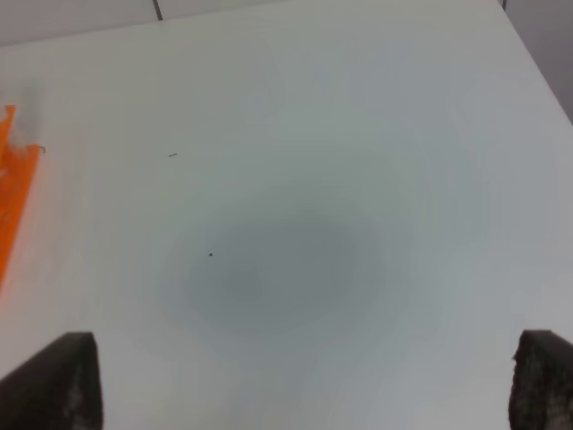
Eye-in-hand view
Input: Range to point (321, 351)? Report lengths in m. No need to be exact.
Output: 0.40 m
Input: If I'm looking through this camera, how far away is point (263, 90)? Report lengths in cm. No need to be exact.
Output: 59 cm
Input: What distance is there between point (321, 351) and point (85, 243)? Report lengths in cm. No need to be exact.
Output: 22 cm
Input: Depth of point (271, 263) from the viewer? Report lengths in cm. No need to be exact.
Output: 45 cm
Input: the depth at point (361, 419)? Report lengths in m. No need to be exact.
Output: 0.37 m
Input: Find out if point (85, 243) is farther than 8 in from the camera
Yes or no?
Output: yes
